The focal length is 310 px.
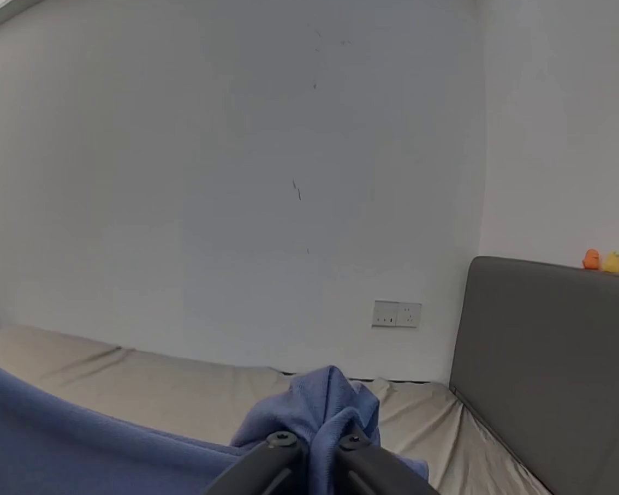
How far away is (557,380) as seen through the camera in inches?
18.93

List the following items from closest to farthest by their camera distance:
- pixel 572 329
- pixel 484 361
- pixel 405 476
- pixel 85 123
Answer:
1. pixel 405 476
2. pixel 572 329
3. pixel 484 361
4. pixel 85 123

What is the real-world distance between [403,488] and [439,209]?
3.558 feet

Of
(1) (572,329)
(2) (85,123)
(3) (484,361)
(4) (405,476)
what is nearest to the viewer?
(4) (405,476)

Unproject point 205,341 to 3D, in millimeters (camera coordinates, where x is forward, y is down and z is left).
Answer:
(1040, 331, 378)

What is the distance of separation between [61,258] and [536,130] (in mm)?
1758

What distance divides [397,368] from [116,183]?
1258 millimetres

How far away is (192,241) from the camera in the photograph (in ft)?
3.382

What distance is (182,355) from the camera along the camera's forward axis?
1.041 meters

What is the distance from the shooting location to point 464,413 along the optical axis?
789 mm

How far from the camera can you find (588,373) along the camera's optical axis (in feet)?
1.307

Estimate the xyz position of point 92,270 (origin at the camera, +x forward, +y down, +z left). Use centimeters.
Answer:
(102.8, 6.2, 85.2)

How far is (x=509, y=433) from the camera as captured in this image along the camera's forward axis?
1.927 ft

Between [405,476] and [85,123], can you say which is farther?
[85,123]

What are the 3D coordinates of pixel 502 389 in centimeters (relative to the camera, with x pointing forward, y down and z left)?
(67.5, 37.3, -53.0)

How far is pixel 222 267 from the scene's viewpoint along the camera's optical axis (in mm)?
1035

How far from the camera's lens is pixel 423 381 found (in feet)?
3.396

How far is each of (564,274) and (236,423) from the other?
86.9 cm

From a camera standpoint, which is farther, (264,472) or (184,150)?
(184,150)

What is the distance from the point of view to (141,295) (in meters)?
1.033

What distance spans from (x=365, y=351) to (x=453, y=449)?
48.2 cm

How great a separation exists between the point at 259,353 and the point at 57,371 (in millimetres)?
726
